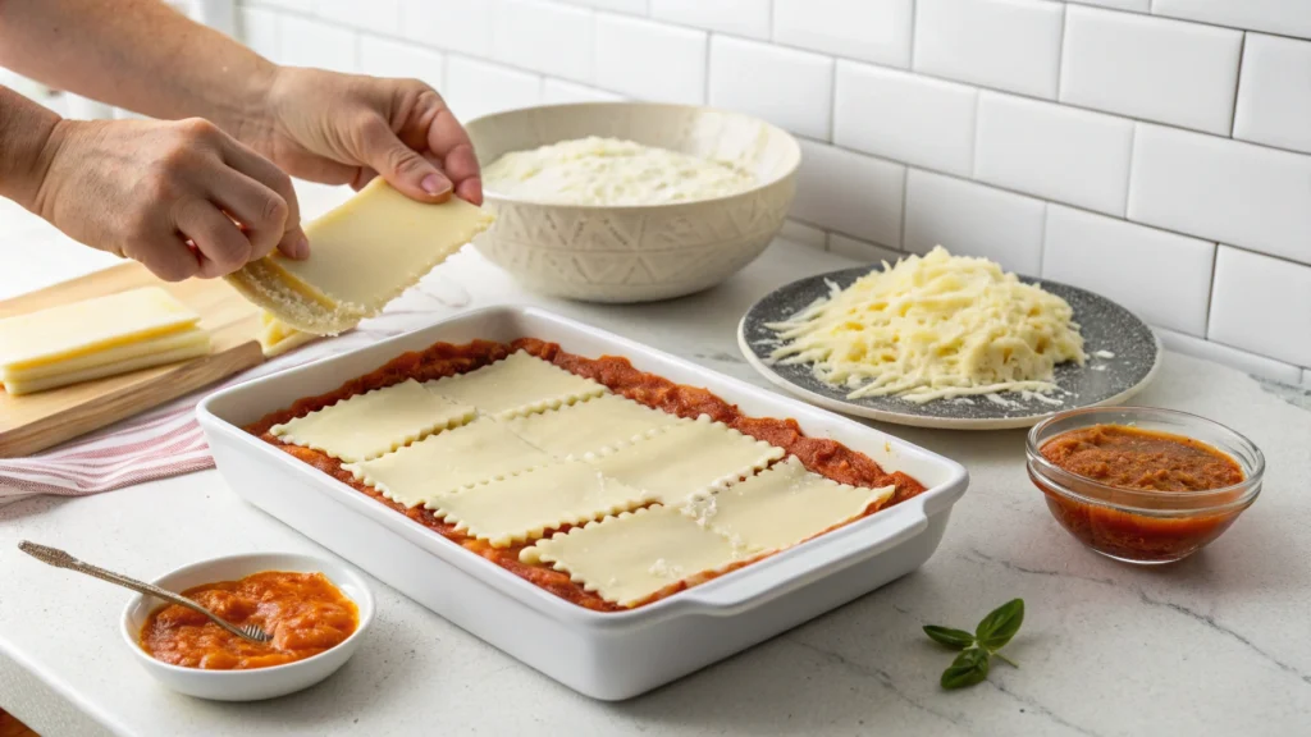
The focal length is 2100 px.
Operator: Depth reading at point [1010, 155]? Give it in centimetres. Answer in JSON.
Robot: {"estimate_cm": 144}
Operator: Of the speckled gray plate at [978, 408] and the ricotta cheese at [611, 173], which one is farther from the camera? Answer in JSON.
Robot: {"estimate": "ricotta cheese"}
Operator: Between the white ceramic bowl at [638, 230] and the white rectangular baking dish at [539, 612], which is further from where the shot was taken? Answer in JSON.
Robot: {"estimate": "white ceramic bowl"}
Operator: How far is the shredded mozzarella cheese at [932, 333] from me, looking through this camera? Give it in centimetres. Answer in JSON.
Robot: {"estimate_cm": 130}
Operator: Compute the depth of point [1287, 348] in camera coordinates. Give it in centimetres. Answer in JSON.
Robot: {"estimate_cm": 134}
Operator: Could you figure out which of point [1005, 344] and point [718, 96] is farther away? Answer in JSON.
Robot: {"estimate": "point [718, 96]"}
